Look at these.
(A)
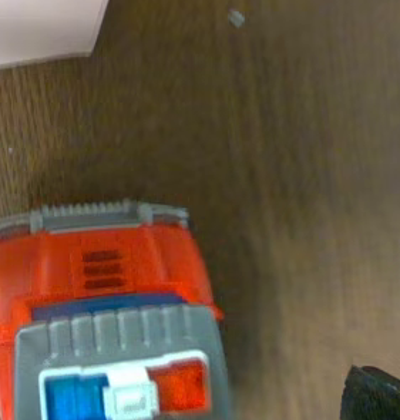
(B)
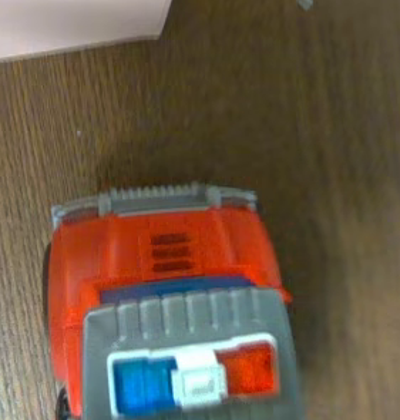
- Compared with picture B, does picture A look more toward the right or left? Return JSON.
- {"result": "right"}
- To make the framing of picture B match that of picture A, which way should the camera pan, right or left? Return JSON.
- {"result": "right"}
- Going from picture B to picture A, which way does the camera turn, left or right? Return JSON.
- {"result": "right"}
